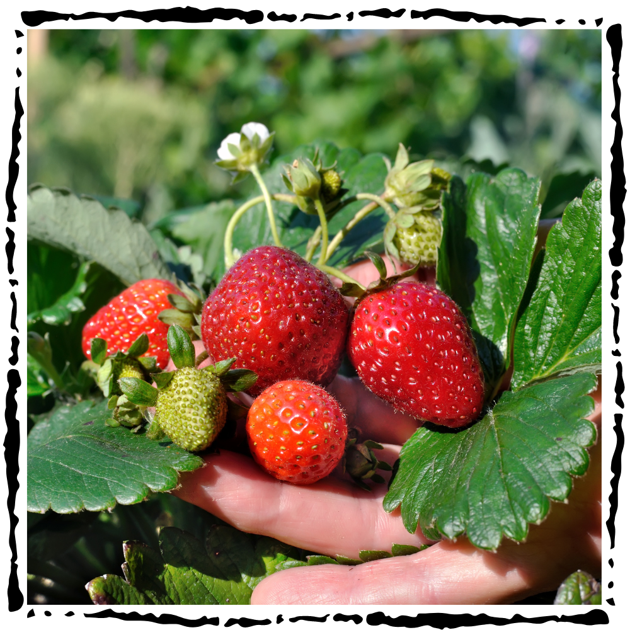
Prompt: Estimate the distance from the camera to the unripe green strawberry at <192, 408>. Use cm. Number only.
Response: 23

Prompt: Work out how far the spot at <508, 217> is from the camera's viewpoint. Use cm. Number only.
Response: 27

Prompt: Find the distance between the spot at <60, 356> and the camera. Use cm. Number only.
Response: 31

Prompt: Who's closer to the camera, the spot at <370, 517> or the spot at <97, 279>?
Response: spot at <370, 517>

